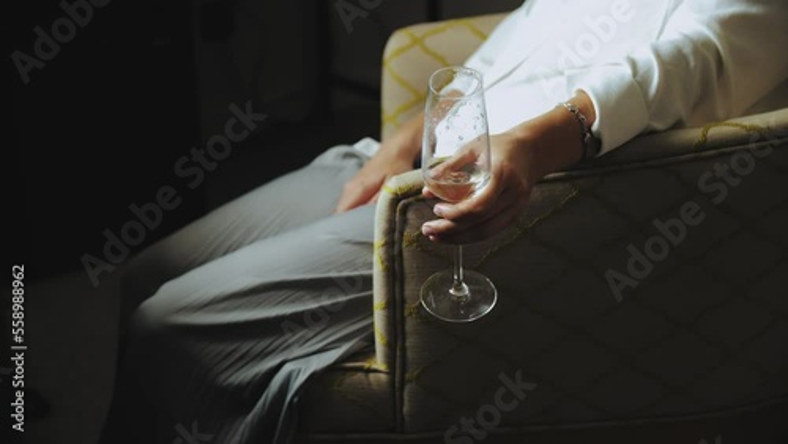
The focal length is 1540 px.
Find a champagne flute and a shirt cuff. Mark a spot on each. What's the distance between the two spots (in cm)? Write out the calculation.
Champagne flute: at (456, 183), depth ≈ 136.9 cm
Shirt cuff: at (612, 103), depth ≈ 143.1 cm
Difference across the image ≈ 16.6 cm
Depth difference = 143.1 − 136.9 = 6.2 cm
Total distance = √(difference across the image² + depth difference²) = √(16.6² + 6.2²) = 17.7 cm
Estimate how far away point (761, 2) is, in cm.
150.8
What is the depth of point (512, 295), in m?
1.441
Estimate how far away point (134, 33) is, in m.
2.071
